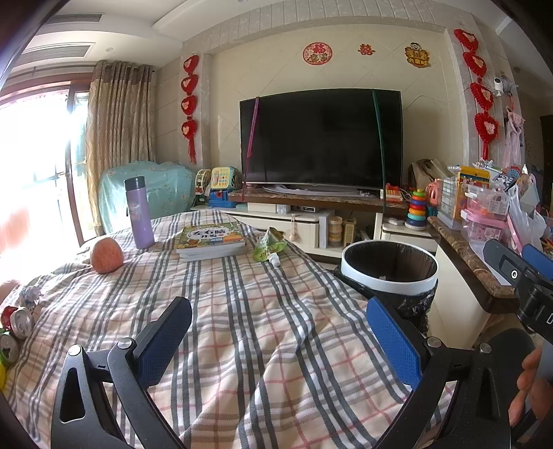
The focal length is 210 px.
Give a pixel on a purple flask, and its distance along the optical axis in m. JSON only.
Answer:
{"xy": [139, 212], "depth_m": 0.478}

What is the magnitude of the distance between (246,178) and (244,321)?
1473mm

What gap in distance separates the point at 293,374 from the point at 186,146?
208.7 cm

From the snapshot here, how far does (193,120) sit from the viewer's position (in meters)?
1.670

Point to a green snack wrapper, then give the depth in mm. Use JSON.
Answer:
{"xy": [270, 246], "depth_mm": 455}

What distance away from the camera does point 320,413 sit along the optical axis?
145 millimetres

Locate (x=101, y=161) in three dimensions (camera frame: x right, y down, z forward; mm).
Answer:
(-1729, -743, 1452)

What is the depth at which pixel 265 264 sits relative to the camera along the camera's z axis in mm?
428

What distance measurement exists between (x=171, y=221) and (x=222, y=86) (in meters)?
1.614

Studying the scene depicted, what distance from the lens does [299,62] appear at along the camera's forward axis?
130.4cm

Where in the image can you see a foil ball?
(29,296)

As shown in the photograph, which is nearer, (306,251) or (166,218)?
(166,218)

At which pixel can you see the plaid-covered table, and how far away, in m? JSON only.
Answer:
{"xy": [242, 311], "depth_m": 0.292}

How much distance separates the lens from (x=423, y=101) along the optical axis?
42.83 inches

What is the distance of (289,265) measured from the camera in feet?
1.352

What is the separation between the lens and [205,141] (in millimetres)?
1764

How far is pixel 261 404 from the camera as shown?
155mm

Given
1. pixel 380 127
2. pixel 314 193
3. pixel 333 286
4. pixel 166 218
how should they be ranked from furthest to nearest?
1. pixel 314 193
2. pixel 380 127
3. pixel 166 218
4. pixel 333 286

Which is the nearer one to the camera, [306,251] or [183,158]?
[306,251]

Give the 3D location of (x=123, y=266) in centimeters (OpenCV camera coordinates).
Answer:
(-36.7, 6.5, 40.9)

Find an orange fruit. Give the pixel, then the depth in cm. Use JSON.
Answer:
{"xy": [106, 256], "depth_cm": 37.2}

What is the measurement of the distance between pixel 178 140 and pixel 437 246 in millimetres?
2326
